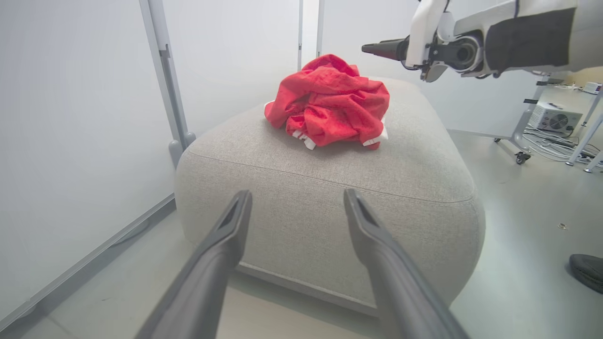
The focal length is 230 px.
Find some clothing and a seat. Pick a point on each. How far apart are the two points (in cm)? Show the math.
Clothing: at (330, 101), depth ≈ 35.3 cm
Seat: at (424, 164), depth ≈ 36.0 cm
Offset across the image ≈ 17.8 cm
Depth offset = 36.0 - 35.3 = 0.7 cm
Distance = √(offset across the image² + depth offset²) = √(17.8² + 0.7²) = 17.8 cm
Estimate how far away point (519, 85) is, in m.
1.10
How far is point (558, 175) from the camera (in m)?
1.06
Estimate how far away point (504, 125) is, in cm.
120.4
